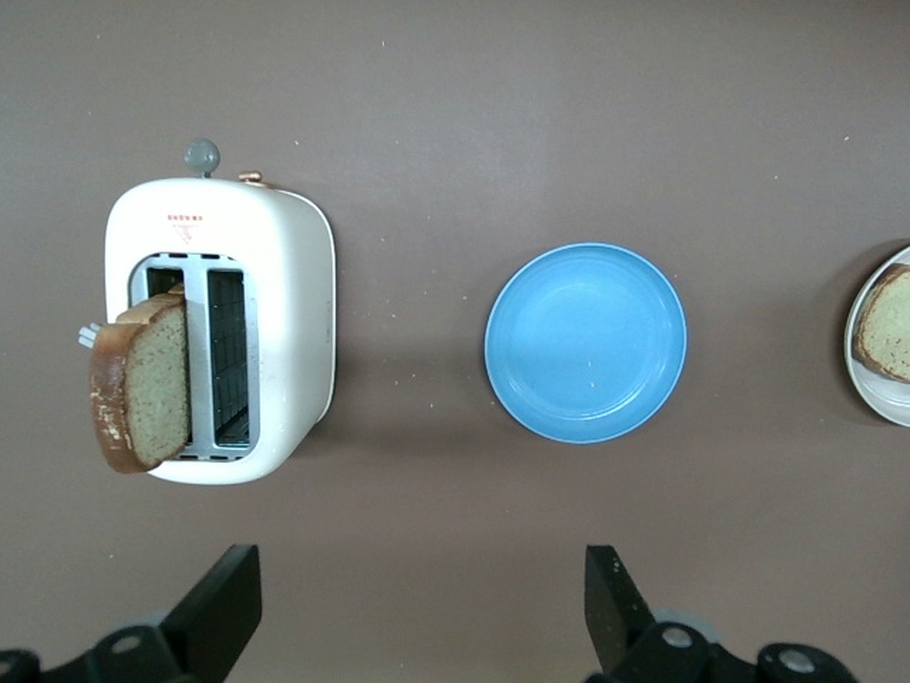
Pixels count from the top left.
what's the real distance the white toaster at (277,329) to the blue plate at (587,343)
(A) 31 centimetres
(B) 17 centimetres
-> (A)
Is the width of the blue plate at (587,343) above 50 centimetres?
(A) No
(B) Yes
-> (A)
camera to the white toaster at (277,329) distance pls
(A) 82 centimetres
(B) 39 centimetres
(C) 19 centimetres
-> (B)
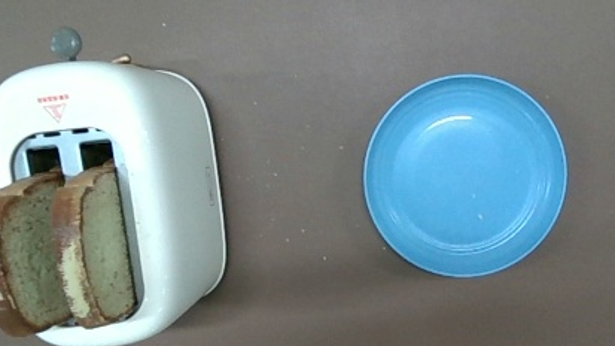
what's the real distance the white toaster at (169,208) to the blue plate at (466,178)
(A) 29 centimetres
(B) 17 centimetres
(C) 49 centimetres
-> (A)
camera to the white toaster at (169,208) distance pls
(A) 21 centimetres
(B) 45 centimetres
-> (B)
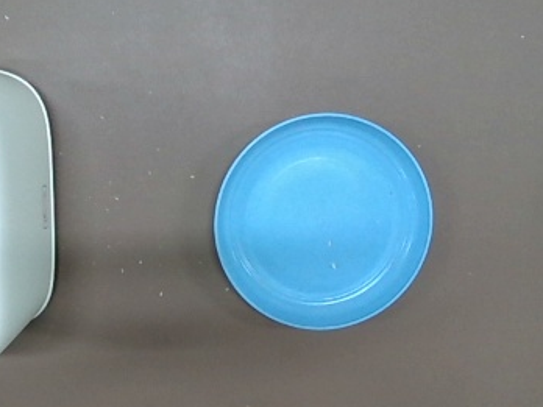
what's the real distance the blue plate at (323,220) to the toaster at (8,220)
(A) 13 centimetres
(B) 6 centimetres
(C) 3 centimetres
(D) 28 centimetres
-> (D)
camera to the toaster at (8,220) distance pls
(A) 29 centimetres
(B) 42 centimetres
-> (B)
